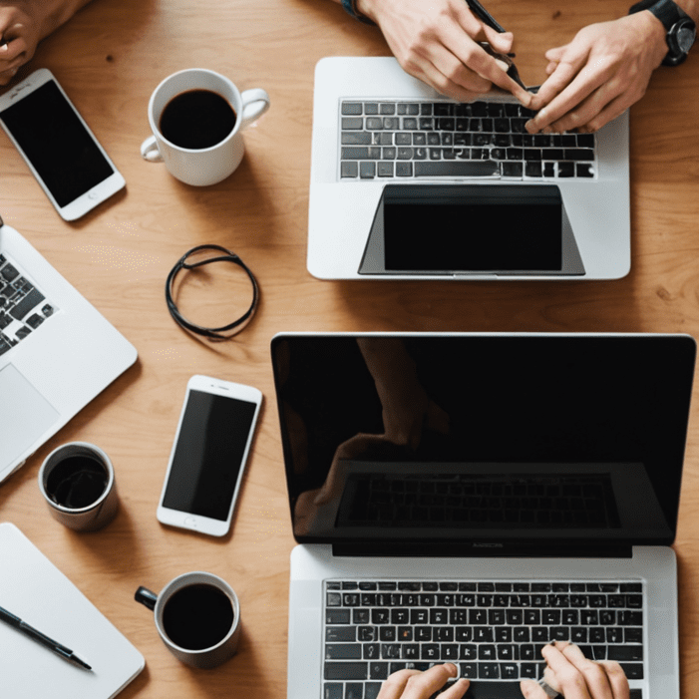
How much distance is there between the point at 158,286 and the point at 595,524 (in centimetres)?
64

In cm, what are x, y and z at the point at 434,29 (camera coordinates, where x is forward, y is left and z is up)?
(156, -11, 41)

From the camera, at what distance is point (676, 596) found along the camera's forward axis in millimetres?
1418

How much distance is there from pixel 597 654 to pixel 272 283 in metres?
0.62

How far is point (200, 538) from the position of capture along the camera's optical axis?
4.93 ft

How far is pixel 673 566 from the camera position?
142 centimetres

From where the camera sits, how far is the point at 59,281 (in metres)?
1.61

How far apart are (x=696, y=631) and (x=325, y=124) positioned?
2.61ft

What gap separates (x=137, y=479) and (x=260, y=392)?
0.18 m

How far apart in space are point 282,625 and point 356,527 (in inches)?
5.9

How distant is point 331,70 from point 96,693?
2.76 ft

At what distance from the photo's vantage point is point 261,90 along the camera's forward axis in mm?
1655

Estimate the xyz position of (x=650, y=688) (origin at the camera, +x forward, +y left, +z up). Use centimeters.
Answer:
(139, -35, -39)

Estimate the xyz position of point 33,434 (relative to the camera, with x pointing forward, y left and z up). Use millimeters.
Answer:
(1551, 383, -104)

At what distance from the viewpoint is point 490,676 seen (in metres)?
1.43

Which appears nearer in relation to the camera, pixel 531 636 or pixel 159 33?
pixel 531 636

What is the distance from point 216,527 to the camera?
149 cm

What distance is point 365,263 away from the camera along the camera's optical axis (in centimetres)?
154

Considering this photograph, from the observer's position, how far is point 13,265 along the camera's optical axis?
162 centimetres

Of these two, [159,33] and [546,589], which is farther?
[159,33]
